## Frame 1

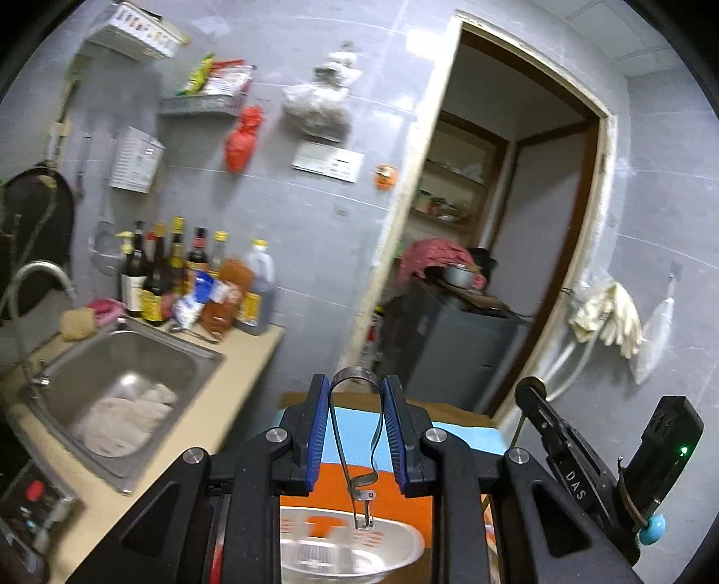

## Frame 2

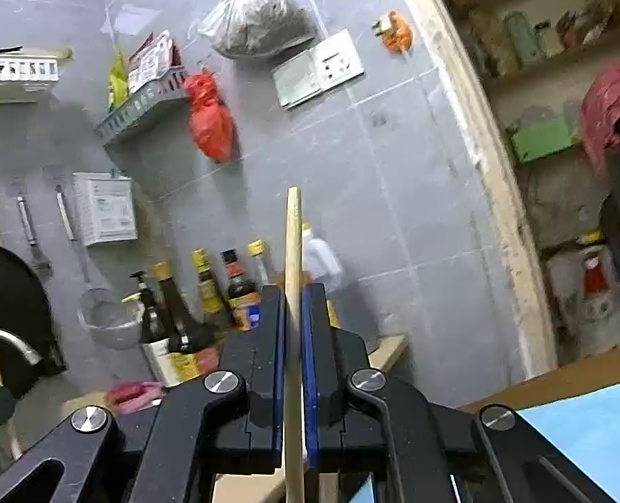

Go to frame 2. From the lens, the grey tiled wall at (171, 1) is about 33.0 inches away.
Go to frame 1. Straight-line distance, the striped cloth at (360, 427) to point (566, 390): 34.5 inches.
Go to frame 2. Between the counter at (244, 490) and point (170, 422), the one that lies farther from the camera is the counter at (244, 490).
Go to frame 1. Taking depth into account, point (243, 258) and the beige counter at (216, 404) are 16.8 inches apart.
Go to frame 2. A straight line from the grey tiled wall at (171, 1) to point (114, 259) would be 24.6 inches long.
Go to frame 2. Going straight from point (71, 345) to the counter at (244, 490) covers 20.9 inches.
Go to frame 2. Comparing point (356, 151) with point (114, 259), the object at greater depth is point (114, 259).
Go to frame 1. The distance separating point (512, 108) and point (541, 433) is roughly 90.7 inches.
